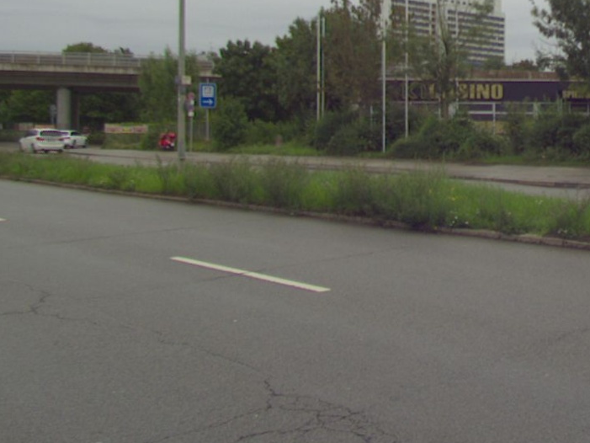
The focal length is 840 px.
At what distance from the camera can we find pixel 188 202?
16023 mm

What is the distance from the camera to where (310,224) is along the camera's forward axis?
12.1 m

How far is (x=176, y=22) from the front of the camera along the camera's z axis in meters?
20.3

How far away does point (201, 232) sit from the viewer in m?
11.4

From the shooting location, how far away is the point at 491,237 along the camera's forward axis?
9.94 meters

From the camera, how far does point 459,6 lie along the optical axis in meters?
36.5

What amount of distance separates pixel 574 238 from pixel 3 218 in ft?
29.3

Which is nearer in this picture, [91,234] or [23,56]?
[91,234]

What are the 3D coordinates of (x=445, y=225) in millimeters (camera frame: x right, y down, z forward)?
(1978, 68, 11013)

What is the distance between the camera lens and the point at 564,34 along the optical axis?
1176 inches

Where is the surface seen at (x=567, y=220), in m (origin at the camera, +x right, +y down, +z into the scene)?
(3.15, 0.02, 9.46)

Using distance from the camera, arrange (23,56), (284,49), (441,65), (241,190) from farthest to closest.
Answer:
1. (23,56)
2. (284,49)
3. (441,65)
4. (241,190)

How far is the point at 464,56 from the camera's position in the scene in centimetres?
3562

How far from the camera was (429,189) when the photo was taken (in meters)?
11.2

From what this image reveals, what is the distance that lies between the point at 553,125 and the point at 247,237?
79.8 ft

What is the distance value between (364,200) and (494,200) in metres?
2.11

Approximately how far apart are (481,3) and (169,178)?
928 inches

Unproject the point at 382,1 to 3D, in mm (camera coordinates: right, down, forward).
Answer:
(4134, -10292, 39953)

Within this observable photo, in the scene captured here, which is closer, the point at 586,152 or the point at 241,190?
the point at 241,190

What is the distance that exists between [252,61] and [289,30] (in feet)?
17.3

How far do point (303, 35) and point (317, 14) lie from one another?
12.7ft

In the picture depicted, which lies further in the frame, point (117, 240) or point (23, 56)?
point (23, 56)

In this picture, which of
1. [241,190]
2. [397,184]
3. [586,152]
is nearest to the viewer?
[397,184]
